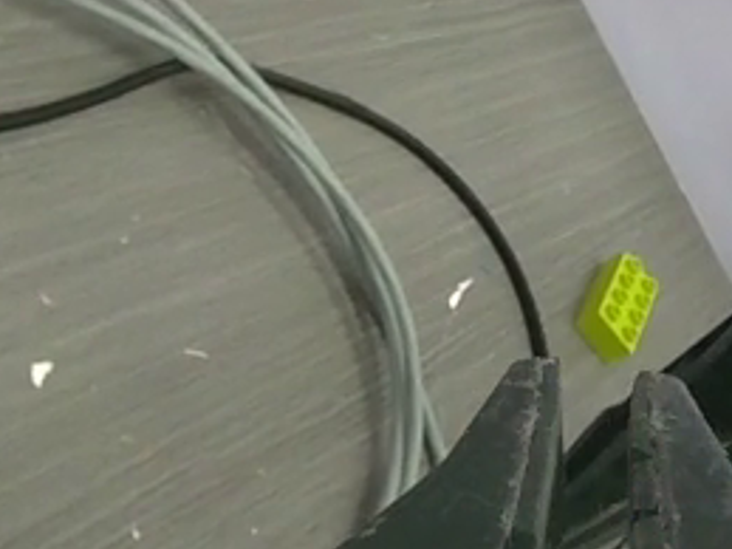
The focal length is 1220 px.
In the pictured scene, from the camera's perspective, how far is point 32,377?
436 mm

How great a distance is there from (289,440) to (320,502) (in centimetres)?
2.7

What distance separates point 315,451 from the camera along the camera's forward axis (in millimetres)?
505

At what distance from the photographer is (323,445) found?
50.9cm

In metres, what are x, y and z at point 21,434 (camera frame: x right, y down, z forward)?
(-0.108, 0.051, 0.425)

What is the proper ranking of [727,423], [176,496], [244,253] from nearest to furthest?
[727,423] < [176,496] < [244,253]

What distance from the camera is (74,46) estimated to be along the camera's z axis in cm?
50.7

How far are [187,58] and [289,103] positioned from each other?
0.207ft

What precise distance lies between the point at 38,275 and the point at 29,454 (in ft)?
0.213

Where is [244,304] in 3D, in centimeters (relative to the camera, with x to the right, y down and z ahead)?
(-4.6, 1.2, 51.3)

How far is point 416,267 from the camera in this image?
0.596 metres

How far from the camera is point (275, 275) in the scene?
0.530 metres

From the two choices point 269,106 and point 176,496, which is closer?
point 176,496

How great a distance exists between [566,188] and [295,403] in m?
0.276

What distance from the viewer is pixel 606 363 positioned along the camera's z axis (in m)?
0.676

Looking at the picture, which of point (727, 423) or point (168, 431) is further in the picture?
point (168, 431)

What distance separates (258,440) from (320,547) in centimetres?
4.8

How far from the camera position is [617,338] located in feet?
2.174

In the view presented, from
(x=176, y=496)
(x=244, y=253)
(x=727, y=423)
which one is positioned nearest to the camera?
(x=727, y=423)

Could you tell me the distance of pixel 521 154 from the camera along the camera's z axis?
70.2 cm

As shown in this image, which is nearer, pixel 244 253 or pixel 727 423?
pixel 727 423

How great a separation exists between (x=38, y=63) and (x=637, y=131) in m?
0.450

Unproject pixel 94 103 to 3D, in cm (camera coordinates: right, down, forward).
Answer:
(-10.2, -6.7, 50.1)
